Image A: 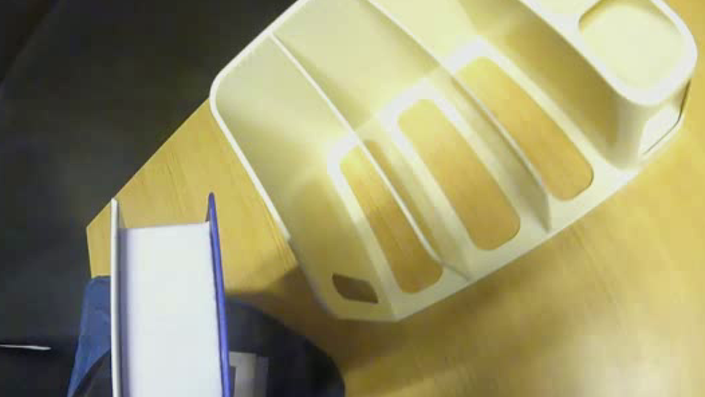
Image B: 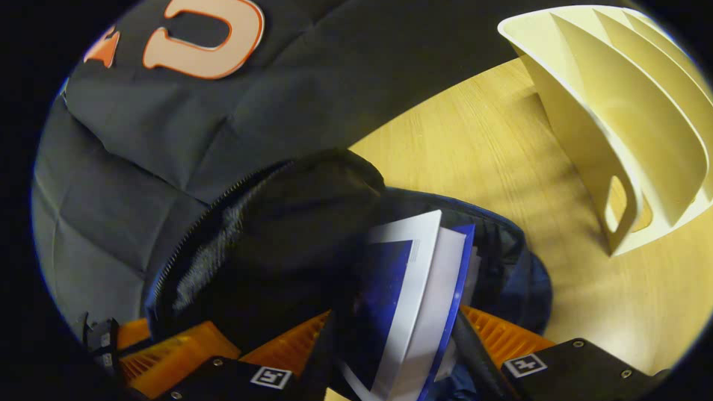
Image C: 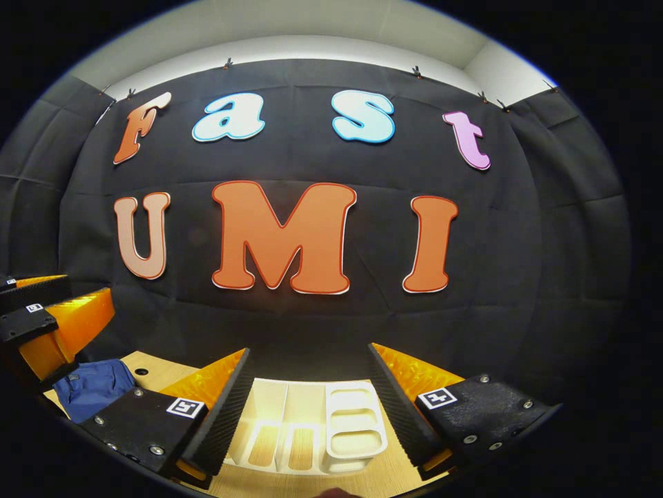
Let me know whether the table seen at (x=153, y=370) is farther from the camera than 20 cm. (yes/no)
Yes.
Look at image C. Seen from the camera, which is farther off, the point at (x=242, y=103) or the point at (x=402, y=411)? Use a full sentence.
Of the point at (x=242, y=103) and the point at (x=402, y=411), the one with the larger depth is the point at (x=242, y=103).
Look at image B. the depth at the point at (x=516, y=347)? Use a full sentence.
The z-distance from the camera to the point at (x=516, y=347) is 7.0 cm.
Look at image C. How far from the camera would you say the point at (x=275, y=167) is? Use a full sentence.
From the lens, the point at (x=275, y=167) is about 49.1 cm away.
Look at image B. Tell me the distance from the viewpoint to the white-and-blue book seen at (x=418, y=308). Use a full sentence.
The camera sees the white-and-blue book seen at (x=418, y=308) at a depth of 11.1 cm.
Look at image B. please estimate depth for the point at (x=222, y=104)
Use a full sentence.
The point at (x=222, y=104) has a depth from the camera of 42.8 cm.
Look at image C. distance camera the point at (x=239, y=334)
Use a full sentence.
Measured from the camera, the point at (x=239, y=334) is 54.3 cm away.
